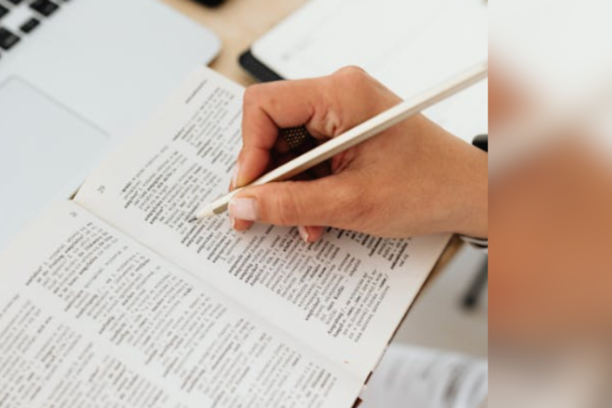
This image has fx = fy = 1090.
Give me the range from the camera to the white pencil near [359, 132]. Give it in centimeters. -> 53.7 centimeters.
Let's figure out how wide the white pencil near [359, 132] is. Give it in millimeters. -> 7 millimeters.
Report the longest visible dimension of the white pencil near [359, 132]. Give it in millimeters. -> 160 millimeters.
